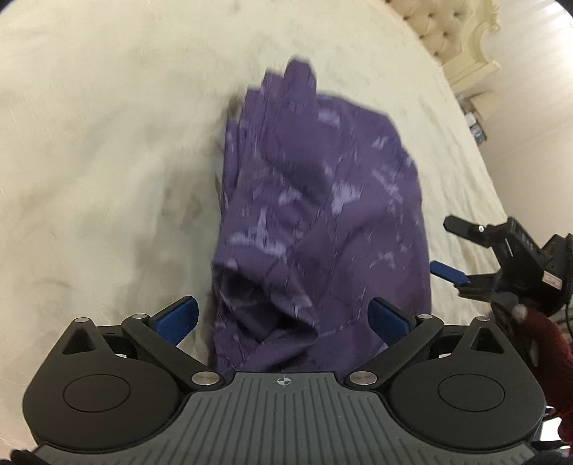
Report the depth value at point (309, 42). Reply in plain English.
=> Around 15.0 in.
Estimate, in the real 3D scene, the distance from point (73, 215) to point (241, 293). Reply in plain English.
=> Around 4.7 in.
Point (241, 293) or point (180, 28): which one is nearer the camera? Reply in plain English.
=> Point (241, 293) is closer.
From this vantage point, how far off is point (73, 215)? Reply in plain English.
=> 5.0 in or so.
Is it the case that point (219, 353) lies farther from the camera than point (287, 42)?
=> no
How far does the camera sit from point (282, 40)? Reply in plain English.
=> I'd say 13.0 in.
